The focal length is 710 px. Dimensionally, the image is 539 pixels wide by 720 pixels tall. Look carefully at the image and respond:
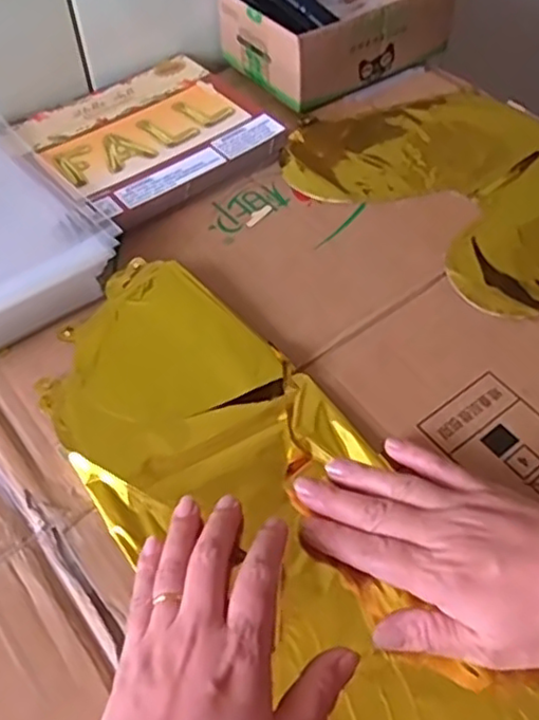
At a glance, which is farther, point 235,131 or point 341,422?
point 235,131

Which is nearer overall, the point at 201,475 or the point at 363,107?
the point at 201,475

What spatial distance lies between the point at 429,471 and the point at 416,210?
231 mm

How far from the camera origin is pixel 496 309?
18.88 inches

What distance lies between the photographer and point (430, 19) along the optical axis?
2.132ft

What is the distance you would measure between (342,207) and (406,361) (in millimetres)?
153

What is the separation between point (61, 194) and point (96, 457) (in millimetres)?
225

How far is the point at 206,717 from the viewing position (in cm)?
29.6

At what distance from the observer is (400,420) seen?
433 millimetres

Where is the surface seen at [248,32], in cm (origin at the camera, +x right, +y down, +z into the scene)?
(-1.8, -29.3, 63.0)

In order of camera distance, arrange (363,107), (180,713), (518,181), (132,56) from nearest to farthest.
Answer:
(180,713) → (518,181) → (363,107) → (132,56)

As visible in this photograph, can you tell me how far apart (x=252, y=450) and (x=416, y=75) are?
1.437 ft

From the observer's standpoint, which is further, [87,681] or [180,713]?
[87,681]

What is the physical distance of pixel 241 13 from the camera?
0.63m

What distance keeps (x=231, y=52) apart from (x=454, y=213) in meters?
0.28

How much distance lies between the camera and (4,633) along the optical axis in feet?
1.18

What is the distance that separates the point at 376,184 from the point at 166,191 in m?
0.17

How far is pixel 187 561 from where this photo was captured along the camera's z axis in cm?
35.2

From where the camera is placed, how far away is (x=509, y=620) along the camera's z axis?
32.6 centimetres

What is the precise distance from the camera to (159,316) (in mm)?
478

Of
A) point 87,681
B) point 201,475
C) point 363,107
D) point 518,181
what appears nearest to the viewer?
point 87,681

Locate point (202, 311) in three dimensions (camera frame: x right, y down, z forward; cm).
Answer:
(-4.5, -3.3, 47.7)

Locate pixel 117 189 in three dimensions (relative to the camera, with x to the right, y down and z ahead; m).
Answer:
(-0.117, -0.132, 0.546)
